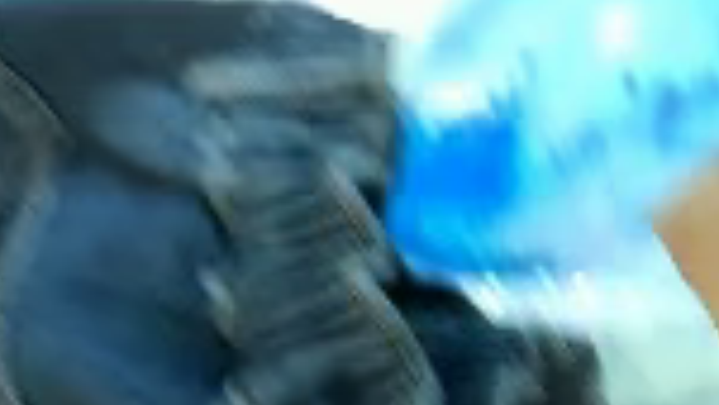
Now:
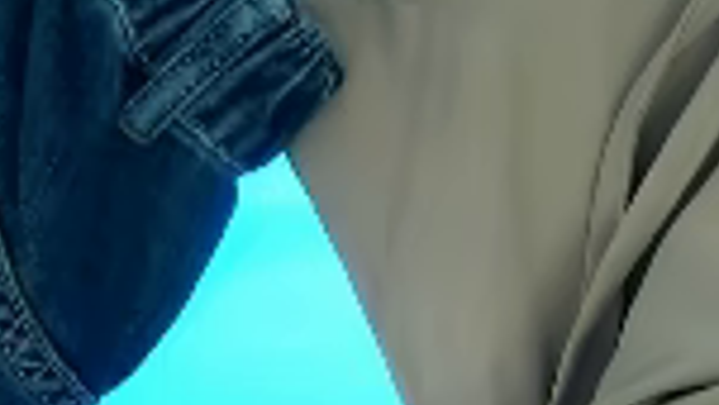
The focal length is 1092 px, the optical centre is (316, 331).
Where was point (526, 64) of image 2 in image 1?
out of view
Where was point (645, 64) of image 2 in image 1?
out of view
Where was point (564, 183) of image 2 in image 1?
out of view
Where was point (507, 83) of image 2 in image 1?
out of view
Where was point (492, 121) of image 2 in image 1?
out of view
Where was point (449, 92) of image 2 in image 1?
out of view
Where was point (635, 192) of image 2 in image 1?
out of view
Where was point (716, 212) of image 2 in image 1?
out of view
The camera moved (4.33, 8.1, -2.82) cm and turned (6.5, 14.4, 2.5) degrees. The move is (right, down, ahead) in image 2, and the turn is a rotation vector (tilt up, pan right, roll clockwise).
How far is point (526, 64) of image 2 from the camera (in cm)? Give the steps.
In image 1: out of view, so can't triangulate
Depth ~ 28.1 cm
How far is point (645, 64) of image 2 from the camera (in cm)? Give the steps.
In image 1: out of view, so can't triangulate
Depth ~ 27.4 cm
